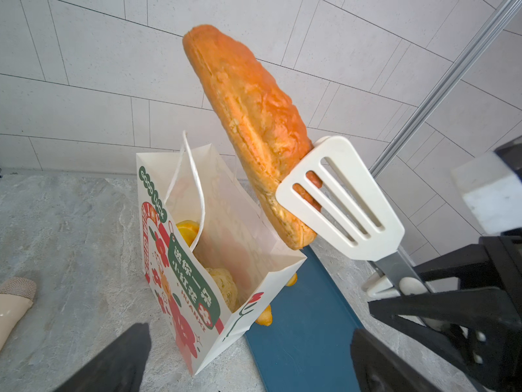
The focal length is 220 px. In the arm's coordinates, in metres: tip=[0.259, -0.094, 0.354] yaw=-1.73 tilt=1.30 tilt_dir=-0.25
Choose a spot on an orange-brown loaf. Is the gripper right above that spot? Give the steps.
Orange-brown loaf: pixel (258, 115)
Where the gripper would land: below the image
Offset right in the image ≈ -0.010 m
Offset up in the image ≈ 0.089 m
Image right, in the arm's axes = (cos(yaw), sin(yaw)) = (cos(-1.73), sin(-1.73)) = (-0.159, -0.987)
Image up, in the arm's axes = (-sin(yaw), cos(yaw)) = (0.987, -0.159)
Move = offset right * image right + offset up * image up = -0.010 * (-0.159, -0.987) + 0.089 * (0.987, -0.159) = (0.089, -0.004) m
Target = tip + move = (0.259, -0.094) + (0.089, -0.004) = (0.348, -0.098) m
Distance to move = sqrt(0.089^2 + (-0.004)^2) = 0.089 m
Lined up (within 0.02 m)? 0.089 >= 0.02, so no
